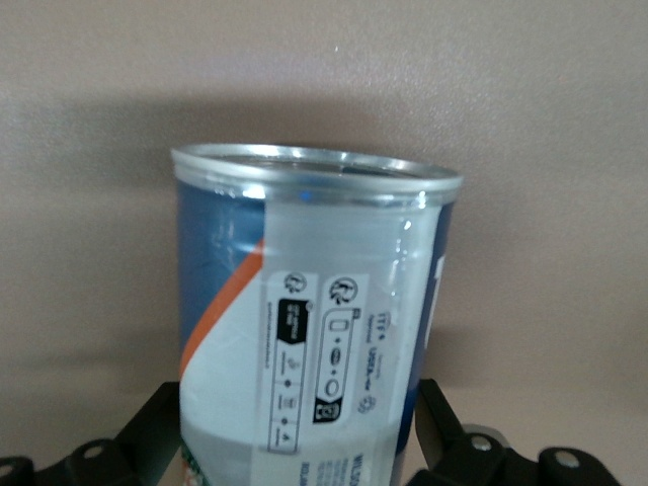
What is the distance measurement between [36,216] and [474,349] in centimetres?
18.0

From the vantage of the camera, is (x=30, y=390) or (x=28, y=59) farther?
(x=30, y=390)

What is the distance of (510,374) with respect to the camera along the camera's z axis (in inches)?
6.60

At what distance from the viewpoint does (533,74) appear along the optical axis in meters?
0.132

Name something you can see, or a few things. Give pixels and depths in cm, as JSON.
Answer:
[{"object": "tennis can", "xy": [315, 324], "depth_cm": 9.3}]

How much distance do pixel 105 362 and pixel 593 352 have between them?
207 millimetres

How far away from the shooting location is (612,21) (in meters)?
0.127

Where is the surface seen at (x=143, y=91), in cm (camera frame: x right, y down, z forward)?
(-6.2, -5.2, 13.3)

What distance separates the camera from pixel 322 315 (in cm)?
9.3

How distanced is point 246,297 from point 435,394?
3.15 inches

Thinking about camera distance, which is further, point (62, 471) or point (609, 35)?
point (609, 35)

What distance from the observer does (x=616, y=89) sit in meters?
0.133

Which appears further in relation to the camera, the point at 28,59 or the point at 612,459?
the point at 612,459

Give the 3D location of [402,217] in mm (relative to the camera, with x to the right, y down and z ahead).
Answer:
(19, -7, 96)

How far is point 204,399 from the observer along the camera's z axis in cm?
10.4

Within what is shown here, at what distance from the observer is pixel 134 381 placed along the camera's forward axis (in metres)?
0.167

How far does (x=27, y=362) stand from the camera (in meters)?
0.164

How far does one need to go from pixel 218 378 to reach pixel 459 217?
3.96 inches
